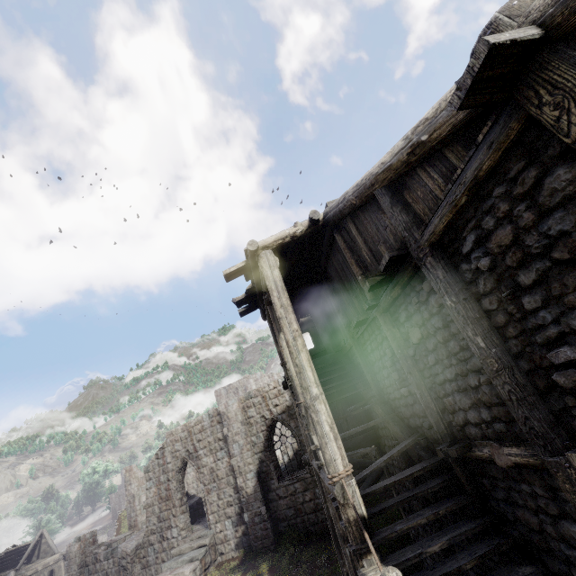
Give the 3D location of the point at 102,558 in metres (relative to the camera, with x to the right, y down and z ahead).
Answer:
(-11.82, 17.20, 18.31)

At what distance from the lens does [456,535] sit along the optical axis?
4383 millimetres

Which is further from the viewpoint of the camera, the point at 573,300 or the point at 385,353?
the point at 385,353

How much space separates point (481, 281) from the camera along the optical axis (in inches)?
137

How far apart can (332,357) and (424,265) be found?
697 centimetres

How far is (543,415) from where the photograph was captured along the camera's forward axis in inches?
120

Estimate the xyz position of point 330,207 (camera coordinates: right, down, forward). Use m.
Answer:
(1.08, -2.03, 7.27)

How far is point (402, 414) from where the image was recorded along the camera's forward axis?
6914mm

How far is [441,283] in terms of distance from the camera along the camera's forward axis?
13.1 ft

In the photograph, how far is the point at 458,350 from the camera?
14.1 feet

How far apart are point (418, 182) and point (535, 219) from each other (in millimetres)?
1775

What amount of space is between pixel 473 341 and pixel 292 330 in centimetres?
351

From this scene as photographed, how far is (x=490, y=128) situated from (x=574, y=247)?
1.36 m

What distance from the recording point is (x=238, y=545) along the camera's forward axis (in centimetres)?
1526

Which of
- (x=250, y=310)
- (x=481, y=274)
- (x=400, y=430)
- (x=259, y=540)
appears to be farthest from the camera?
(x=259, y=540)

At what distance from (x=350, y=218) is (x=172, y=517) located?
2036 cm

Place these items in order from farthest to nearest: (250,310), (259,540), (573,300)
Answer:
(259,540)
(250,310)
(573,300)

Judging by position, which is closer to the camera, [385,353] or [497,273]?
[497,273]

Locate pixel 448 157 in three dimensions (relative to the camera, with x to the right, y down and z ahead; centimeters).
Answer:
(196, -160, 352)

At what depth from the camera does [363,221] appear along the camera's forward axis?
616cm

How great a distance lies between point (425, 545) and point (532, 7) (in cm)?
650

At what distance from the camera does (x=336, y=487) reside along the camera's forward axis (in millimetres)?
4934

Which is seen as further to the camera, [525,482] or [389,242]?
[389,242]
